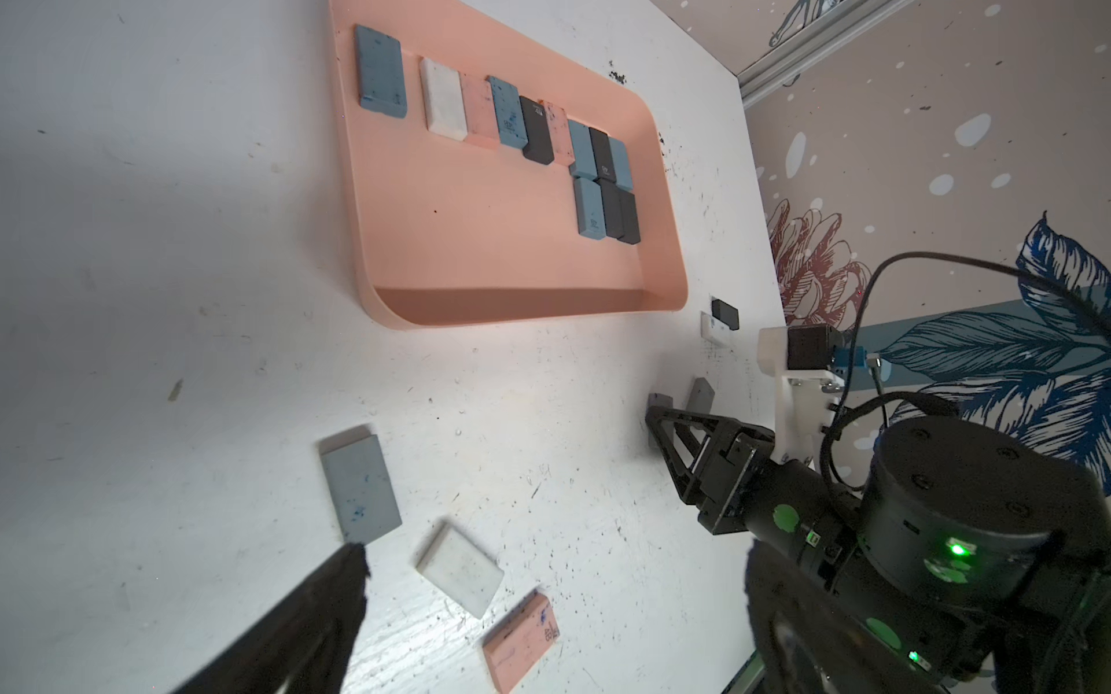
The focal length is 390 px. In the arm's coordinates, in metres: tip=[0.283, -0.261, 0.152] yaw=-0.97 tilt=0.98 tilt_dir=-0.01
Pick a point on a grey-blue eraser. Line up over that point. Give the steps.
Grey-blue eraser: at (361, 486)
Going straight down, the gripper lands at: (380, 510)
Error right in the picture ≈ -0.009 m
Error up in the picture ≈ 0.011 m
Picture right, in the arm's axes = (cos(yaw), sin(yaw)) = (cos(-0.97), sin(-0.97)) = (0.565, -0.825)
Picture up, in the arm's axes = (-sin(yaw), cos(yaw)) = (0.825, 0.565)
Move = error right × picture right + error up × picture up = -0.009 × (0.565, -0.825) + 0.011 × (0.825, 0.565) = (0.004, 0.014) m
New position = tip + move = (0.283, -0.261) + (0.004, 0.014) = (0.287, -0.247) m
Length of the move = √(0.004² + 0.014²) = 0.015 m
Lined up before the move (within 0.02 m)? 0.015 < 0.02, so yes
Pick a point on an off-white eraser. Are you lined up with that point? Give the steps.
Off-white eraser: at (460, 568)
Going straight down, the gripper lands at: (380, 510)
Error right in the picture ≈ 0.045 m
Error up in the picture ≈ -0.030 m
Picture right, in the arm's axes = (cos(yaw), sin(yaw)) = (cos(-0.97), sin(-0.97)) = (0.565, -0.825)
Picture up, in the arm's axes = (-sin(yaw), cos(yaw)) = (0.825, 0.565)
Move = error right × picture right + error up × picture up = 0.045 × (0.565, -0.825) + (-0.030) × (0.825, 0.565) = (0.001, -0.054) m
New position = tip + move = (0.283, -0.261) + (0.001, -0.054) = (0.284, -0.315) m
Length of the move = √(0.001² + (-0.054)²) = 0.054 m
Lined up (within 0.02 m)? 0.054 ≥ 0.02, so no
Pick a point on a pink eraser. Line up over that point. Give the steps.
Pink eraser: at (519, 640)
Going straight down, the gripper lands at: (380, 510)
Error right in the picture ≈ 0.086 m
Error up in the picture ≈ -0.071 m
Picture right, in the arm's axes = (cos(yaw), sin(yaw)) = (cos(-0.97), sin(-0.97)) = (0.565, -0.825)
Picture up, in the arm's axes = (-sin(yaw), cos(yaw)) = (0.825, 0.565)
Move = error right × picture right + error up × picture up = 0.086 × (0.565, -0.825) + (-0.071) × (0.825, 0.565) = (-0.010, -0.111) m
New position = tip + move = (0.283, -0.261) + (-0.010, -0.111) = (0.273, -0.372) m
Length of the move = √((-0.010)² + (-0.111)²) = 0.111 m
Lined up before the move (within 0.02 m)? 0.111 ≥ 0.02, so no
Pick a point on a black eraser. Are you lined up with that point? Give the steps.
Black eraser: at (724, 314)
Going straight down, the gripper lands at: (380, 510)
Error right in the picture ≈ 0.359 m
Error up in the picture ≈ 0.173 m
Picture right, in the arm's axes = (cos(yaw), sin(yaw)) = (cos(-0.97), sin(-0.97)) = (0.565, -0.825)
Picture up, in the arm's axes = (-sin(yaw), cos(yaw)) = (0.825, 0.565)
Move = error right × picture right + error up × picture up = 0.359 × (0.565, -0.825) + 0.173 × (0.825, 0.565) = (0.346, -0.198) m
New position = tip + move = (0.283, -0.261) + (0.346, -0.198) = (0.629, -0.459) m
Length of the move = √(0.346² + (-0.198)²) = 0.399 m
Lined up (within 0.02 m)? 0.399 ≥ 0.02, so no
